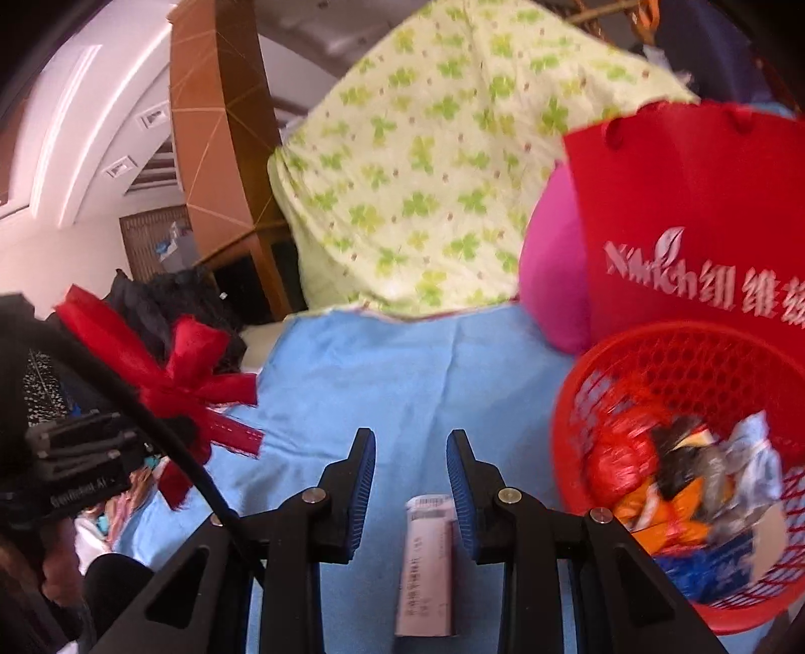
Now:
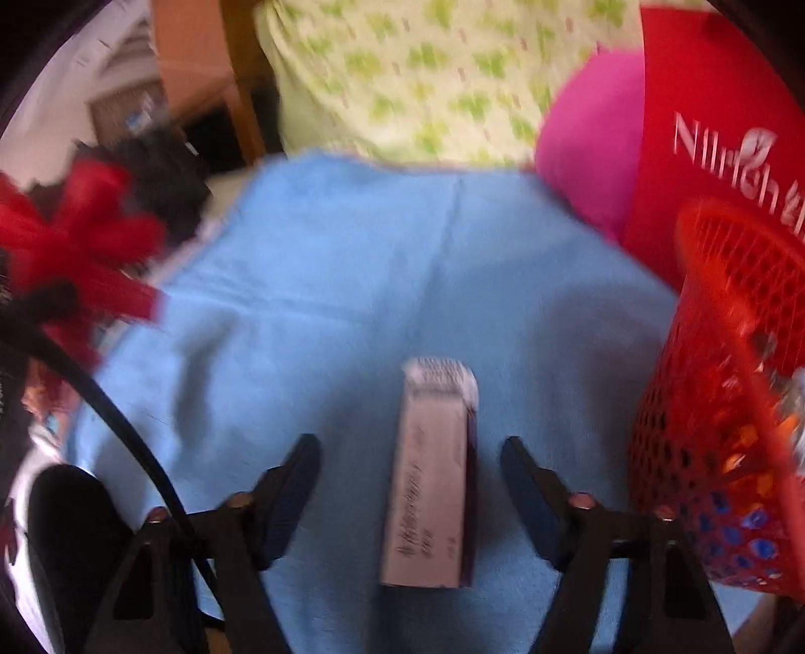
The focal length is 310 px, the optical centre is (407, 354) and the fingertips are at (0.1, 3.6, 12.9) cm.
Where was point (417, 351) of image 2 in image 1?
[422, 489]
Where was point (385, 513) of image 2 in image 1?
[398, 594]
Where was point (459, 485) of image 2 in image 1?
[446, 569]
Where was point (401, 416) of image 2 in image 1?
[406, 534]
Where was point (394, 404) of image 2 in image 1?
[403, 528]
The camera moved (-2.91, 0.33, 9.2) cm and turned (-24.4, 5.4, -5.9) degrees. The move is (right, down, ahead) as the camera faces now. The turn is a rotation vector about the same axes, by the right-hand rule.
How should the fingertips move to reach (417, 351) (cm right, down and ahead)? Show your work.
Same point in image 1: (422, 489)
Lens distortion: small
Corrected for the turn = (422, 489) rotated by (24.4, -5.4, 5.9) degrees = (386, 349)
Parallax in x = 386 - 417 = -31 px
Pixels from centre = 386 - 407 = -21 px
Depth = (focal length * move right - pixels from centre * move ahead) / parallax = (310 * (-2.91) - (-21) * 9.2) / (-31) = (-902.1 - (-193.2)) / (-31) = -708.9 / (-31) = 22.9 cm
Right of the camera = (x - centre x) * depth / focal length = (417 - 407) * 22.9 / 310 = 0.7 cm
Down from the camera = (y - centre y) * depth / focal length = (351 - 354) * 22.9 / 310 = -0.2 cm
From the fingertips = (right, down, depth) - fingertips = (0.7, -0.2, 22.9) - (0.1, 3.6, 12.9) = (0.6, -3.8, 10.0) cm
Between the fingers? no
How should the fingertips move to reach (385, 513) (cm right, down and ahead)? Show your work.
Same point in image 1: (398, 594)
Lens distortion: too large to triangulate
Depth ~ 15.6 cm
Right of the camera ~ -1.3 cm
Down from the camera ~ 8.9 cm
From the fingertips = (right, down, depth) - fingertips = (-1.3, 8.9, 15.6) - (0.1, 3.6, 12.9) = (-1.4, 5.3, 2.7) cm
Between the fingers? no
